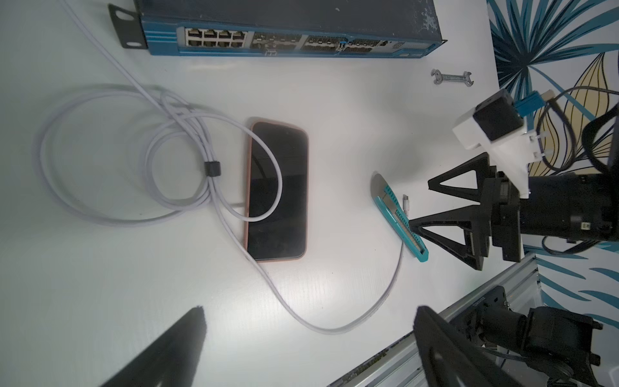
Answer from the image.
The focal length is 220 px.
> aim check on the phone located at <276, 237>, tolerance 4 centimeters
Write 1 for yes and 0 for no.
0
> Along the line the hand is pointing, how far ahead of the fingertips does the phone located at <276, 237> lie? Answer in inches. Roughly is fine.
5
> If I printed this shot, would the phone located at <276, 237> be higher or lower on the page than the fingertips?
higher
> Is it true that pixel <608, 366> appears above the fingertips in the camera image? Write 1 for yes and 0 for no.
0
